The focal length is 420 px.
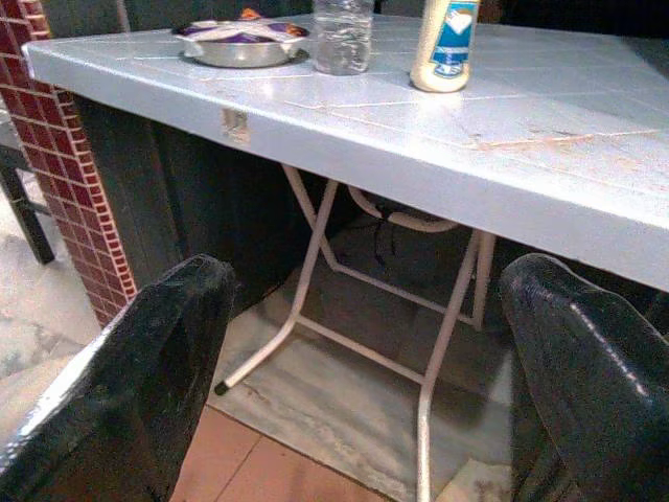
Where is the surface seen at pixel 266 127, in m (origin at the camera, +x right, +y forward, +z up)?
(-0.058, 0.361, 0.101)

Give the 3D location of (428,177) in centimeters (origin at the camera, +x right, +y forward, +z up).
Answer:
(6.5, 29.7, 4.8)

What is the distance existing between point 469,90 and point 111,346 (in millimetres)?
458

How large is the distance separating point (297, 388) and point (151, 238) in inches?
18.35

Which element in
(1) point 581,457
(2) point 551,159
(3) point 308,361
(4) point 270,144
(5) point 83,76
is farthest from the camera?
(3) point 308,361

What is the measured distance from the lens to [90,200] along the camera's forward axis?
72.2 centimetres

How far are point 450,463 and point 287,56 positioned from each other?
808 millimetres

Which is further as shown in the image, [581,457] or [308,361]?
[308,361]

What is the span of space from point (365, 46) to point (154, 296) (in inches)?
17.95

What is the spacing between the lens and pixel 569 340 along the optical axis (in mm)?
72

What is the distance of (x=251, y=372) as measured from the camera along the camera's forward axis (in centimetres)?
101.9

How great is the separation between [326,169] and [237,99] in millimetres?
117

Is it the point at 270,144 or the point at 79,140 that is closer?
the point at 270,144

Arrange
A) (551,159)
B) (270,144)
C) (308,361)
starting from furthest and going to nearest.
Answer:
(308,361), (270,144), (551,159)

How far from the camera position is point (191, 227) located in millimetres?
913

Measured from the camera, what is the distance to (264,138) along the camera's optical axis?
36.6 centimetres

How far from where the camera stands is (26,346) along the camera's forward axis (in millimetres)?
1062

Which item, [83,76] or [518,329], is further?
[83,76]

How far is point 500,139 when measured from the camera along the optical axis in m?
0.333

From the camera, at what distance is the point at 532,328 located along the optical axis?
0.277ft

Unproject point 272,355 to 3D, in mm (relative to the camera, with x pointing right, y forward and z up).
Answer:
(-156, 1063, -273)

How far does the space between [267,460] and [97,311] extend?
518 millimetres

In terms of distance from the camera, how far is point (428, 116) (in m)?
0.367
